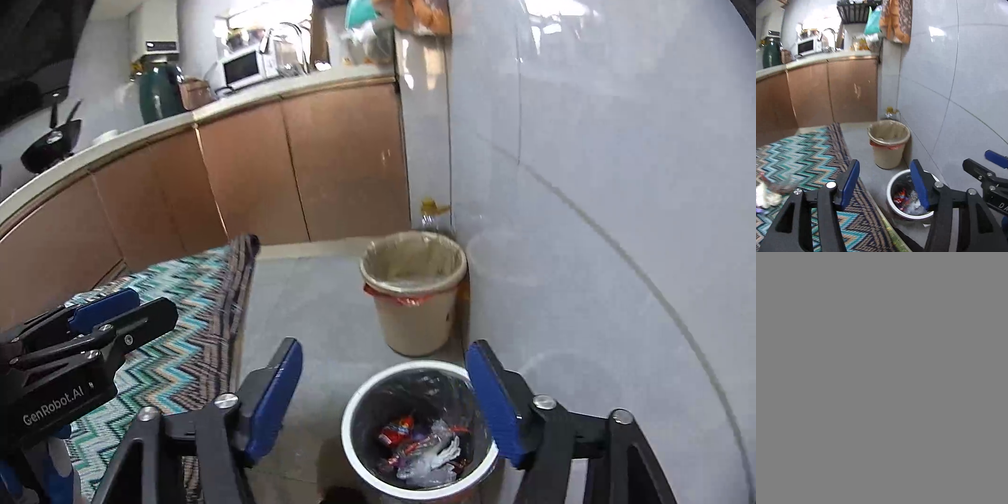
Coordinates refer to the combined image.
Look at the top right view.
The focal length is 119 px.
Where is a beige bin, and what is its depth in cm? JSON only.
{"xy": [888, 144], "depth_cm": 66.8}
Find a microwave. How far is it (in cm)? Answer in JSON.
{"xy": [806, 46], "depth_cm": 99.2}
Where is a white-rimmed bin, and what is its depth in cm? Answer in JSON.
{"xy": [890, 186], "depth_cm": 45.5}
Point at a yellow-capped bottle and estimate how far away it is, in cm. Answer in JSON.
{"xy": [891, 112], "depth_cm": 91.4}
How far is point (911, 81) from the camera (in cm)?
68.7
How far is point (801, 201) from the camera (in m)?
0.051
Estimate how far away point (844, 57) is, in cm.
83.5
